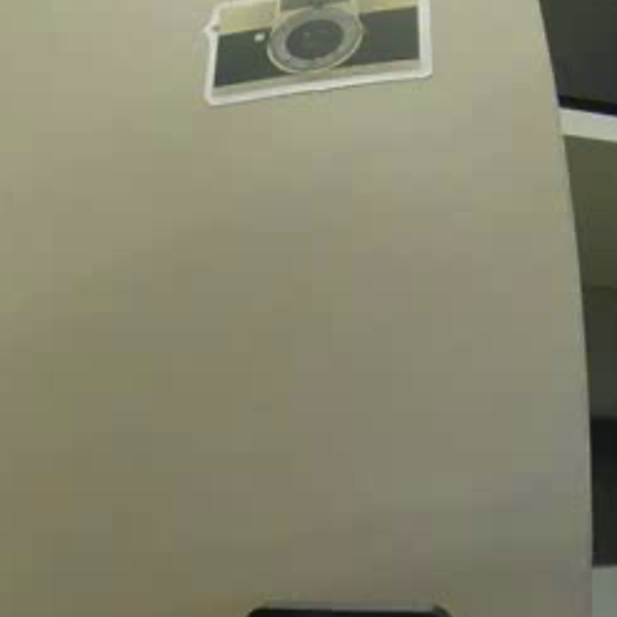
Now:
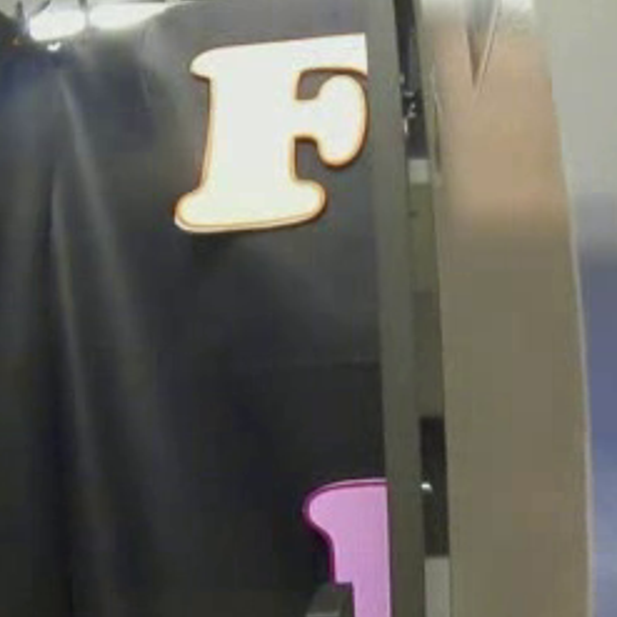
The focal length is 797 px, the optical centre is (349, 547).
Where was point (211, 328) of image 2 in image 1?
out of view
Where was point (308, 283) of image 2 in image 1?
out of view
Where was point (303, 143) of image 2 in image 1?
out of view
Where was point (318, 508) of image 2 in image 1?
out of view
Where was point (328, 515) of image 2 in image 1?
out of view
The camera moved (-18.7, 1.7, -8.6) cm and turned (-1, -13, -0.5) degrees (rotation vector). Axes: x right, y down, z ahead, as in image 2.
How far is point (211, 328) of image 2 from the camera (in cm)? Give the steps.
In image 1: out of view, so can't triangulate
Depth by eye ≈ 93.9 cm
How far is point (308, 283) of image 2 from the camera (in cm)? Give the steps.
In image 1: out of view, so can't triangulate
Depth by eye ≈ 91.9 cm
